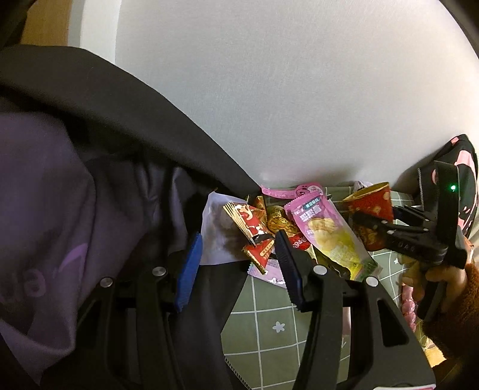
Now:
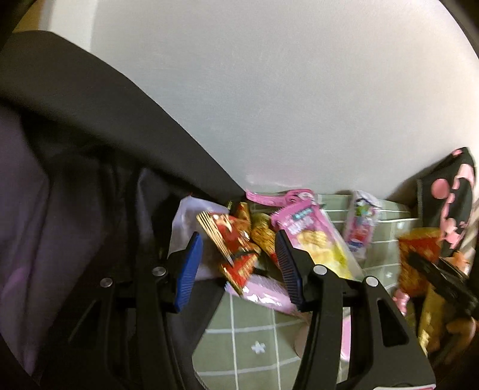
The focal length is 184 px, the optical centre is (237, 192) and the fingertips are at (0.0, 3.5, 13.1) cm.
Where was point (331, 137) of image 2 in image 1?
[336, 134]
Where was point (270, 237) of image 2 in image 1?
[284, 224]
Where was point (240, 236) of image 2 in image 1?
[260, 222]
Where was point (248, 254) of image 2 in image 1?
[267, 239]
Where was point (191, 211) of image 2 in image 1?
[216, 205]
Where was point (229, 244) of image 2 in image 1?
[251, 228]
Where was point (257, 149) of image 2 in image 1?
[271, 149]
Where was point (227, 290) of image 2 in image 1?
[249, 273]
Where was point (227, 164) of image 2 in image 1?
[244, 164]
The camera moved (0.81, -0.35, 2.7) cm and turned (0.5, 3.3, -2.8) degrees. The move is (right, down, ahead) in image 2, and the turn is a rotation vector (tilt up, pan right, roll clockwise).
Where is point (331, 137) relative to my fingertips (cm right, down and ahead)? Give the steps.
Match in image 1: (336, 134)
Lens distortion: too large to triangulate
Estimated depth ≈ 17.1 cm
Right of the camera ≈ 10.0 cm
Down from the camera ≈ -5.8 cm
Offset = (right, down, depth) - fingertips = (10.0, -5.8, 17.1) - (0.0, 3.5, 13.1) = (10.0, -9.3, 4.0) cm
Between the fingers? no
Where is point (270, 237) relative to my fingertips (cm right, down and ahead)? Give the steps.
Match in image 1: (284, 224)
Lens distortion: too large to triangulate
Estimated depth ≈ 18.2 cm
Right of the camera ≈ 3.4 cm
Down from the camera ≈ 4.6 cm
Offset = (right, down, depth) - fingertips = (3.4, 4.6, 18.2) - (0.0, 3.5, 13.1) = (3.4, 1.1, 5.1) cm
Between the fingers? no
